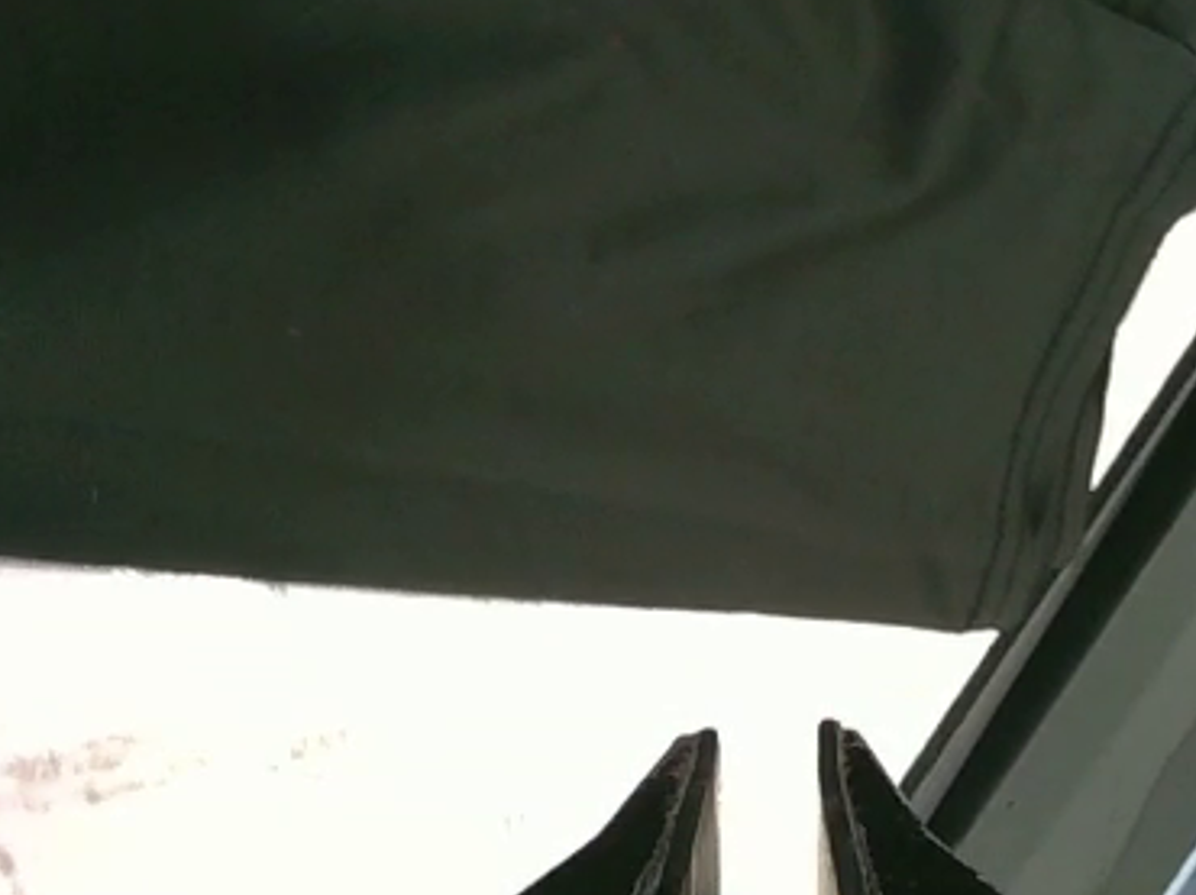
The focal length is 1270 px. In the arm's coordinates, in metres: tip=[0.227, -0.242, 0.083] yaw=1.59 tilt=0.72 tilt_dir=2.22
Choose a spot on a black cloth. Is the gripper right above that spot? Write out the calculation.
Black cloth: at (515, 208)
Where the gripper would land: (499, 543)
Gap right in the picture ≈ 0.007 m
Gap up in the picture ≈ 0.052 m
Picture right, in the arm's axes = (cos(yaw), sin(yaw)) = (cos(1.59), sin(1.59)) = (-0.019, 1.000)
Picture up, in the arm's axes = (-sin(yaw), cos(yaw)) = (-1.000, -0.019)
Move = gap right × picture right + gap up × picture up = 0.007 × (-0.019, 1.000) + 0.052 × (-1.000, -0.019) = (-0.052, 0.006) m
Target = tip + move = (0.227, -0.242) + (-0.052, 0.006) = (0.175, -0.236) m
Distance to move = √((-0.052)² + 0.006²) = 0.052 m
Lined up (within 0.02 m)? 0.052 ≥ 0.02, so no
